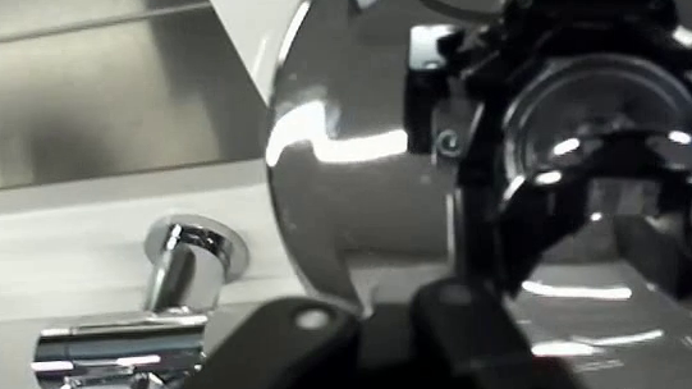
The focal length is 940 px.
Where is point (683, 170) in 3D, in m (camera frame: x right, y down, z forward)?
(0.055, -0.004, 0.148)

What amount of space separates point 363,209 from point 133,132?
528 millimetres

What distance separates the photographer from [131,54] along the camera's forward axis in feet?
2.124

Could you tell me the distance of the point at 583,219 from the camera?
0.151 meters

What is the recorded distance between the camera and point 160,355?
45.2 centimetres

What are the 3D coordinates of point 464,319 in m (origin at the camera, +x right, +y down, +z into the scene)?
(0.015, 0.016, 0.119)

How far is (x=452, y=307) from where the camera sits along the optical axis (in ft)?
0.399

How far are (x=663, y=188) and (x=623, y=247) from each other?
0.040 ft

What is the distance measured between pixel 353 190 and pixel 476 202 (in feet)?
0.120

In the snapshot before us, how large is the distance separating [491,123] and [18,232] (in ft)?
1.374

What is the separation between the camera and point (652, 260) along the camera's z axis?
0.153 meters

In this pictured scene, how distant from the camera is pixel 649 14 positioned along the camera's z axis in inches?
6.55

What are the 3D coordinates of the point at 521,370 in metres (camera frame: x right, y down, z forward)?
(0.019, 0.019, 0.100)

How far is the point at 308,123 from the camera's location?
185 mm

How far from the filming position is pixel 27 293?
0.583 m

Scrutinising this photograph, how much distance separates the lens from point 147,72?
0.652 metres

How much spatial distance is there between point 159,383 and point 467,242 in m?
0.338

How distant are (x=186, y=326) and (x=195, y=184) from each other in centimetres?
7.5
